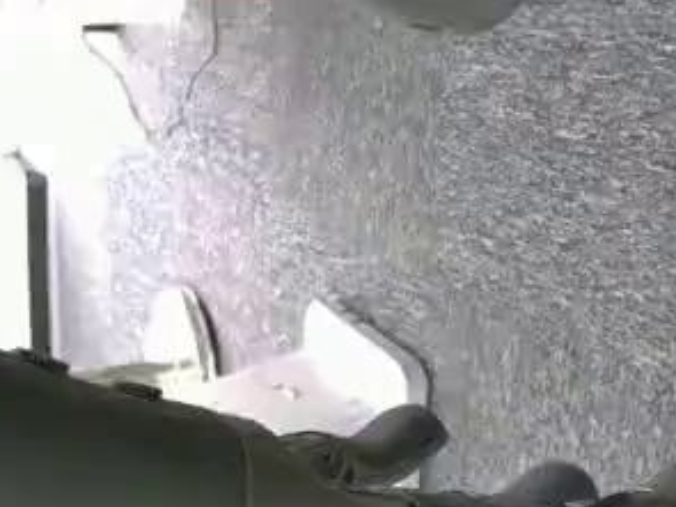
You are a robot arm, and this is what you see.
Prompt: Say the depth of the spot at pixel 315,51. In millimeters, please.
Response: 1199 millimeters

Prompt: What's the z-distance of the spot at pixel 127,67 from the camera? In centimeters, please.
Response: 179.6 centimeters

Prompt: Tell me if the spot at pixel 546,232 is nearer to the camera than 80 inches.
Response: Yes

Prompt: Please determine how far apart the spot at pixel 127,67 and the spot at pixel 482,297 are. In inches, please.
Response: 40.3 inches

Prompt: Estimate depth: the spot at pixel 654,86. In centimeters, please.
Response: 73.5 centimeters

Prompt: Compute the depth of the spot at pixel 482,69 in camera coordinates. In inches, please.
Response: 36.4 inches

